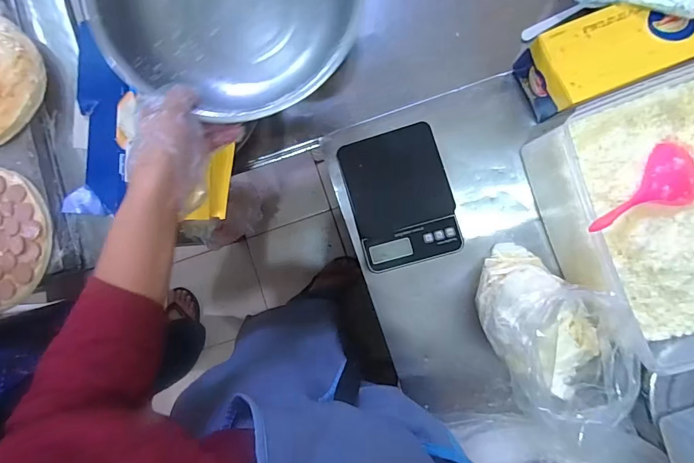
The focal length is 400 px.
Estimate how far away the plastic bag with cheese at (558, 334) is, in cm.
45.3
